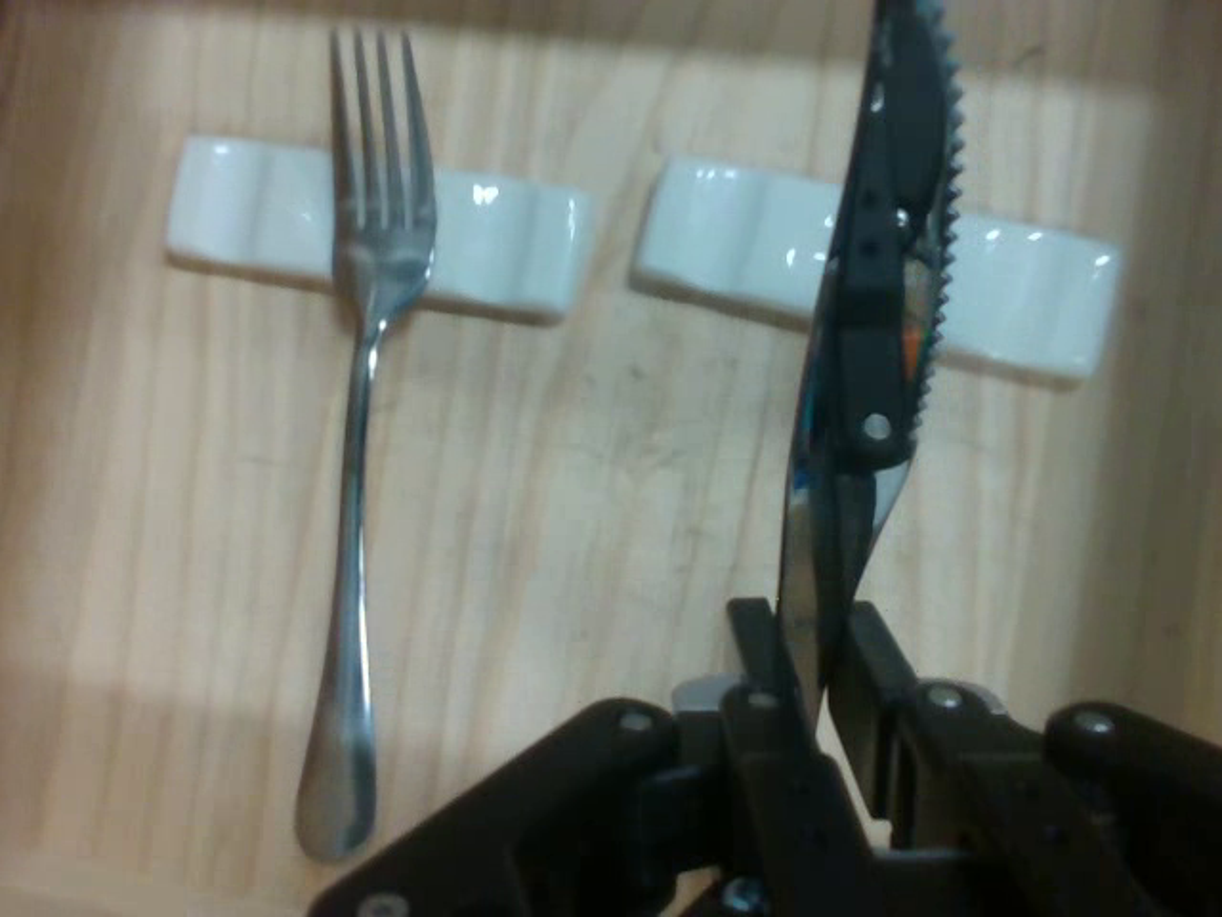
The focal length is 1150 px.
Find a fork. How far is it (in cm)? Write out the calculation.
Location: (354, 482)
Edge pixels: (349, 856), (387, 45)
Size in the image = √((387 − 349)² + (856 − 45)²) = 812 px
Physical size ≈ 21.5 cm
Distance from the camera = focal length × physical size ÷ size in the image = 1150 × 21.5 ÷ 812 = 30.4 cm
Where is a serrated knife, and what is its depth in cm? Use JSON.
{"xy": [883, 325], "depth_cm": 14.7}
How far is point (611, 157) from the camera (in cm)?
30.5
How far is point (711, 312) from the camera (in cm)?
29.7
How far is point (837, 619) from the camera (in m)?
0.164
